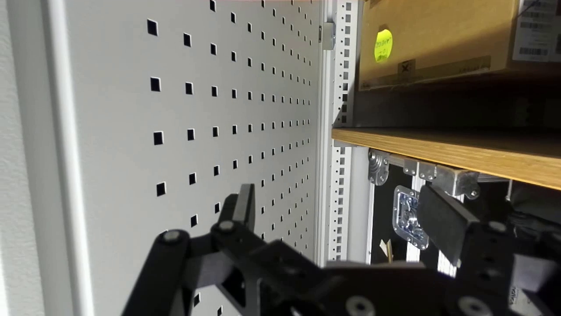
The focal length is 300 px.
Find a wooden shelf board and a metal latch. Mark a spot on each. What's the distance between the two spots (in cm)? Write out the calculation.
Wooden shelf board: pixel (438, 144), depth ~ 35.9 cm
Metal latch: pixel (407, 215), depth ~ 58.1 cm
Difference in the image plane ~ 14.0 cm
Depth difference = 58.1 - 35.9 = 22.2 cm
Total distance = sqrt(difference in the image plane**2 + depth difference**2) = sqrt(14.0**2 + 22.2**2) = 26.2 cm
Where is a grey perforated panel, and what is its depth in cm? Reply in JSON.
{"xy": [219, 110], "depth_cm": 29.2}
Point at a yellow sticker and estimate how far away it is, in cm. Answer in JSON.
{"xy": [383, 46], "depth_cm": 59.0}
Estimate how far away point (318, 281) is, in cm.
8.4
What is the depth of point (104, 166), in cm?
17.6
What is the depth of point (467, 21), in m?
0.396
